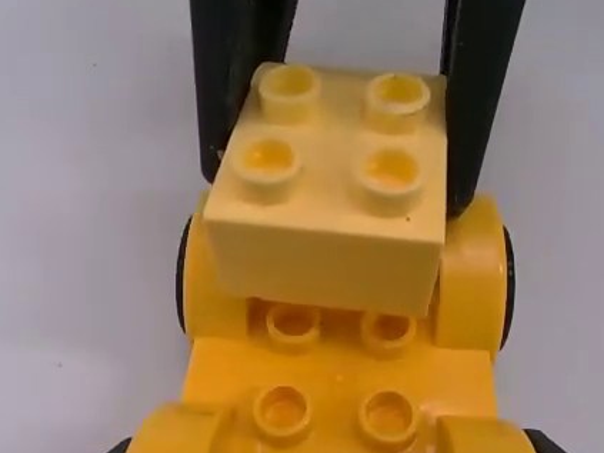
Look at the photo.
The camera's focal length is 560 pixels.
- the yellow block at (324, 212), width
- around 32 mm
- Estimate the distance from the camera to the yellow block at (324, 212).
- around 76 mm
